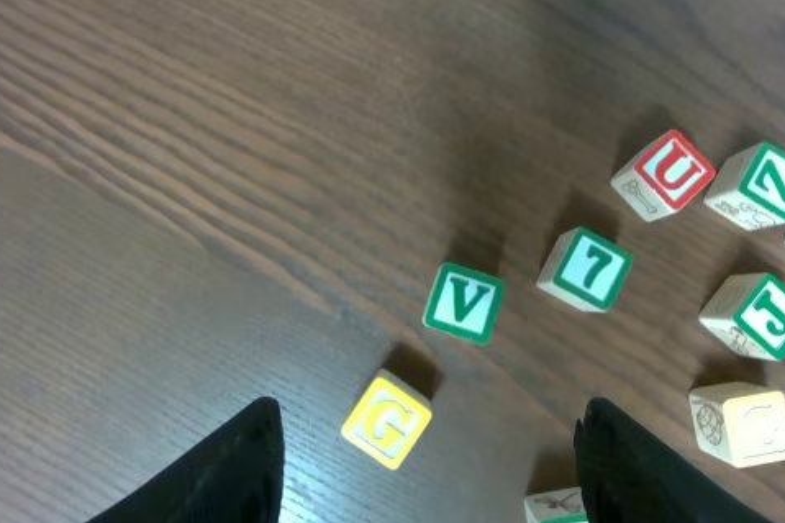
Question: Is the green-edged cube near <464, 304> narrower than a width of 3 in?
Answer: yes

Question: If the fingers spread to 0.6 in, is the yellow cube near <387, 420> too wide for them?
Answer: yes

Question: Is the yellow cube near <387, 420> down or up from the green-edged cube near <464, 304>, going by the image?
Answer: down

